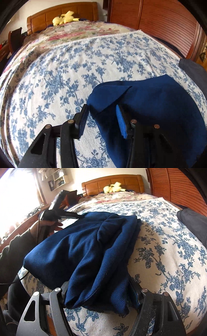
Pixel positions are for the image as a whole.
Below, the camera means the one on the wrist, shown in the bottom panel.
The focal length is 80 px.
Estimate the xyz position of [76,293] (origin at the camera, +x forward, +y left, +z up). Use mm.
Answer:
(75, 27, -44)

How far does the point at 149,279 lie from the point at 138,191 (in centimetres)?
191.1

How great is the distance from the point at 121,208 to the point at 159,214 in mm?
251

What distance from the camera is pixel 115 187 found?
3.903ft

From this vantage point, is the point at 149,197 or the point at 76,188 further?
the point at 76,188

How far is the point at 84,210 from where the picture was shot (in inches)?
25.38

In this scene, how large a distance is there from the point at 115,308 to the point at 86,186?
7.151 feet

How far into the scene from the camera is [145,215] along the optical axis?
30.9 cm

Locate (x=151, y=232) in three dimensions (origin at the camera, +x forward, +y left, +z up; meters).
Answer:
(0.206, -0.155, 0.064)

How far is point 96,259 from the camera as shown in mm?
101

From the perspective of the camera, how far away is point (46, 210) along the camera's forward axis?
6.95 inches

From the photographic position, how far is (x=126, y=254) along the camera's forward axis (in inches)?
5.17

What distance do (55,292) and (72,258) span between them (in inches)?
2.48

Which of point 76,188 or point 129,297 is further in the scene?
point 76,188

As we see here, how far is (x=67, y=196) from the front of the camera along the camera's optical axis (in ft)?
3.479

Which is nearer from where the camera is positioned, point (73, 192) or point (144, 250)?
point (144, 250)

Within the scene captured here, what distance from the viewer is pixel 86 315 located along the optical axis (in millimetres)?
83
